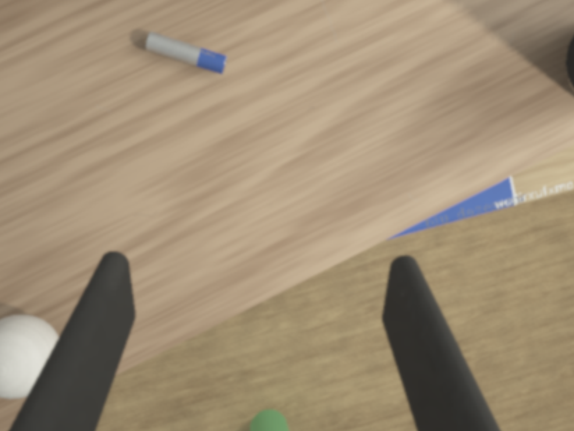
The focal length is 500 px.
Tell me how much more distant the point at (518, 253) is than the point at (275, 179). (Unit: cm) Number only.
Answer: 96.3
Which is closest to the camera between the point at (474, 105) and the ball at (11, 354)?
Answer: ball at (11, 354)
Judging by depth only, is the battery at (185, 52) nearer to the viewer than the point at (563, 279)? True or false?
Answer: True
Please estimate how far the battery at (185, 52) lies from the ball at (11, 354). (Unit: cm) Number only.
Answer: 18.0
